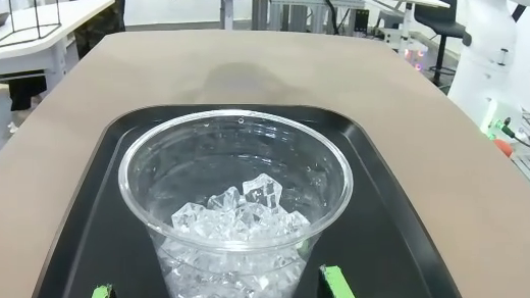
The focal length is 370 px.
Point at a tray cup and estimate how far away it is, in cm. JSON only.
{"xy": [231, 287], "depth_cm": 13.7}
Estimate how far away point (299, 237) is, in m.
0.119
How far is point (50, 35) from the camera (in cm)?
69.2
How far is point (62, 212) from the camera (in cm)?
26.9
